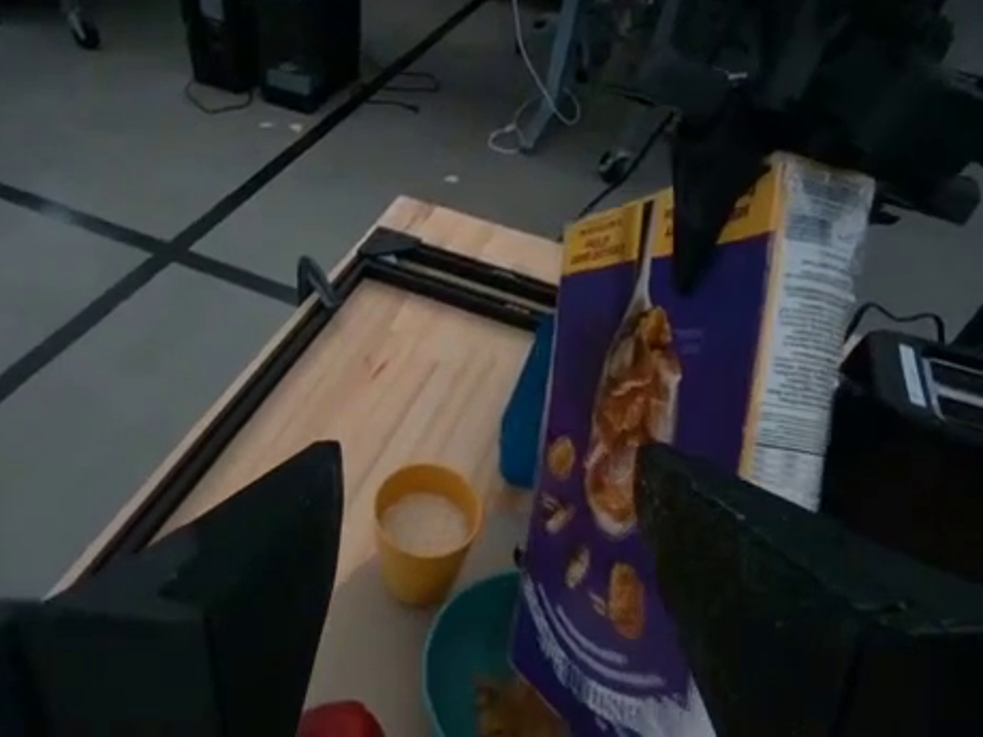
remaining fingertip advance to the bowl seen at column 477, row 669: 11.5 in
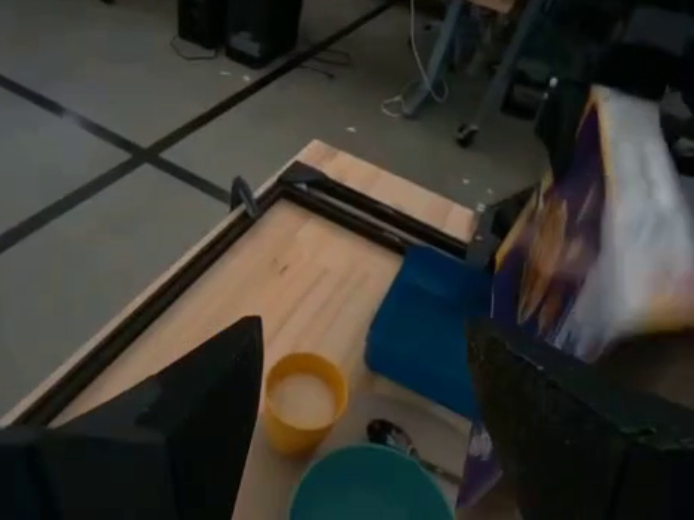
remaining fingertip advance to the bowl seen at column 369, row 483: 10.5 in
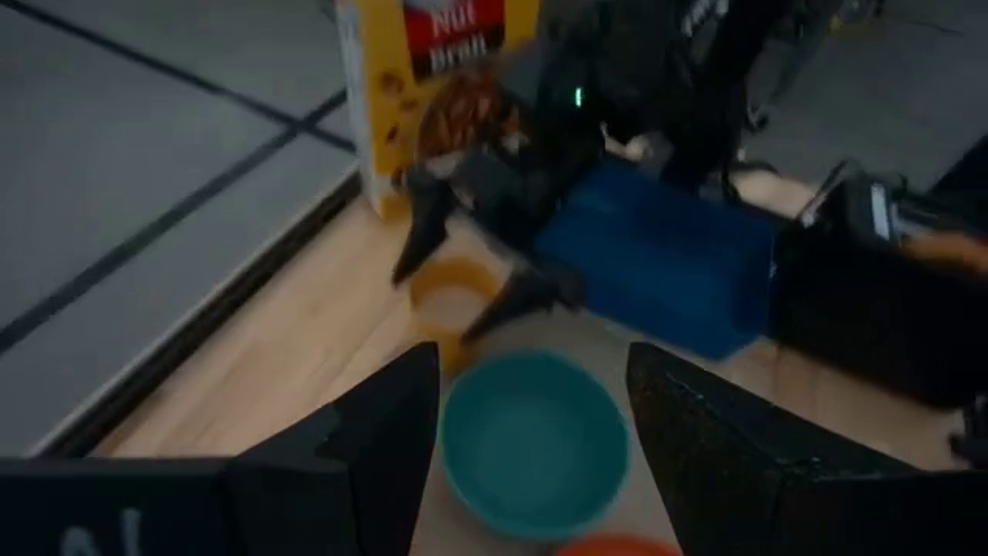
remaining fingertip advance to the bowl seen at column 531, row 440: 10.7 in
